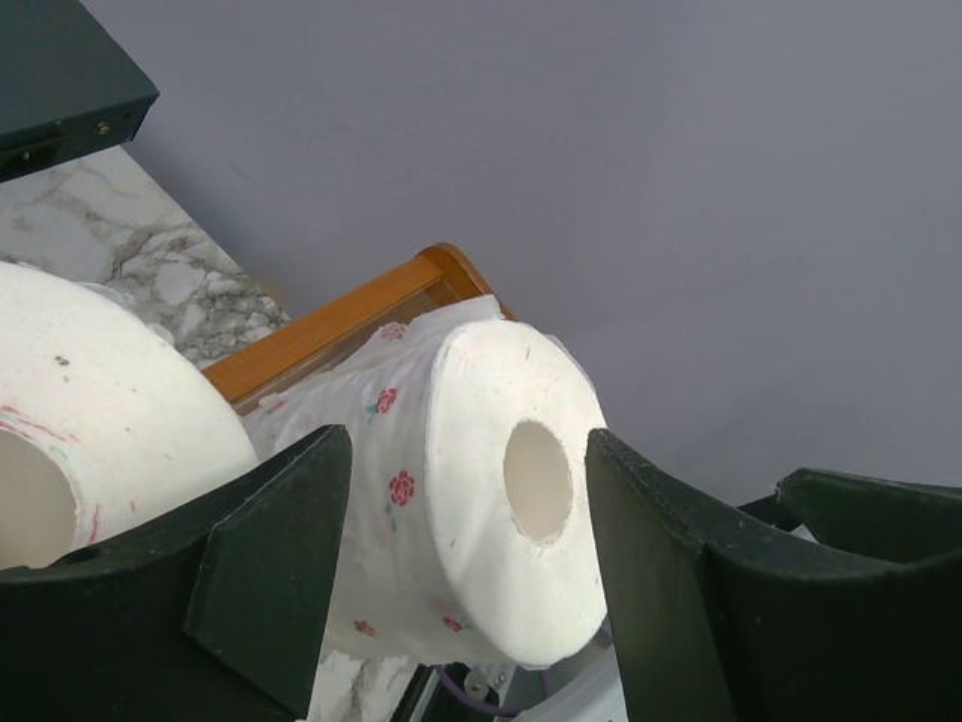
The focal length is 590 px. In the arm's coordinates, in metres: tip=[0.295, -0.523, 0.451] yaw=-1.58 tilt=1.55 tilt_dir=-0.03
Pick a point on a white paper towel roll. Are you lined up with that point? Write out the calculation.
White paper towel roll: pixel (469, 563)
Where the gripper would land if it went straight down: (439, 456)
Error right in the image ≈ 0.016 m
Error up in the image ≈ -0.022 m
Image right, in the arm's axes = (cos(yaw), sin(yaw)) = (cos(-1.58), sin(-1.58)) = (-0.009, -1.000)
Image up, in the arm's axes = (-sin(yaw), cos(yaw)) = (1.000, -0.009)
Move = error right · image right + error up · image up = 0.016 · (-0.009, -1.000) + (-0.022) · (1.000, -0.009) = (-0.022, -0.016) m
Goal = tip + move = (0.295, -0.523) + (-0.022, -0.016) = (0.273, -0.539) m
Length of the move = √((-0.022)² + (-0.016)²) = 0.027 m
Lined up (within 0.02 m)? 0.027 ≥ 0.02, so no
